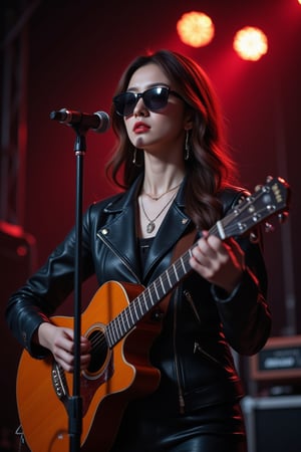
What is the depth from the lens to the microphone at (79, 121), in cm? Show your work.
Edges: (50, 117), (110, 122)
True span across the line of sight ≈ 20.7 cm
Span in pixels = sqrt((110 - 50)^2 + (122 - 117)^2) = 60 px
Focal length ≈ 710 px
Depth = focal length * true span / span in pixels = 710 * 20.7 / 60 = 244.9 cm
